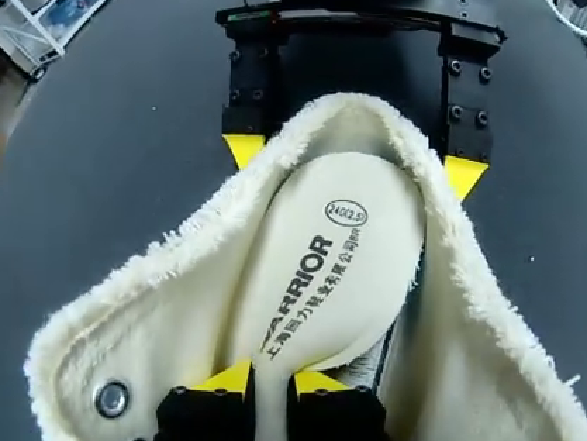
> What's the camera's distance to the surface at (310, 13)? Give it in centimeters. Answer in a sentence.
Along the camera's viewing axis, the surface at (310, 13) is 11.3 centimeters out.
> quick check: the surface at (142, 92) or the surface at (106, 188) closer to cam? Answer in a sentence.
Of the surface at (142, 92) and the surface at (106, 188), the shallower in depth is the surface at (106, 188).
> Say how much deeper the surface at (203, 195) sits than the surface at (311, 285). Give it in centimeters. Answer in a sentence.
In this image, the surface at (203, 195) is behind the surface at (311, 285) by roughly 5.8 centimeters.
